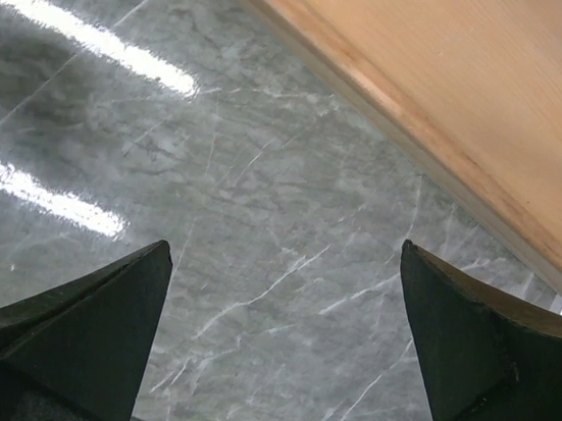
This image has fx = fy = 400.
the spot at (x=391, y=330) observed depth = 33.9cm
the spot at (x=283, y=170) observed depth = 31.8cm
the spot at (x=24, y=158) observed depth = 30.2cm
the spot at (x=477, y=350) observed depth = 8.3cm
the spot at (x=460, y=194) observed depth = 30.6cm
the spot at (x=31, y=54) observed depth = 29.5cm
